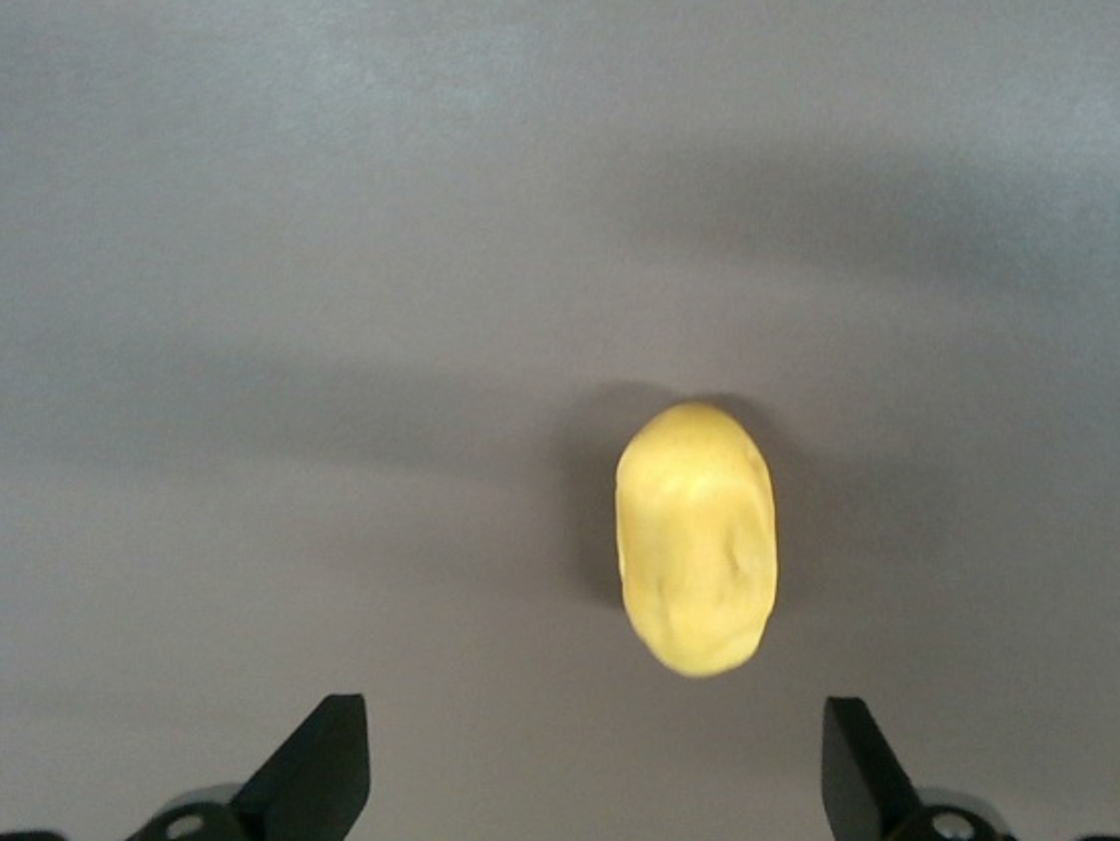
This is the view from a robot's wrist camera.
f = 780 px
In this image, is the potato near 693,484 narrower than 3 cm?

no

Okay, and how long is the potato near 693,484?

Best guess, 8.2 cm.

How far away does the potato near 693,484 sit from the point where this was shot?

20.8 cm or so.

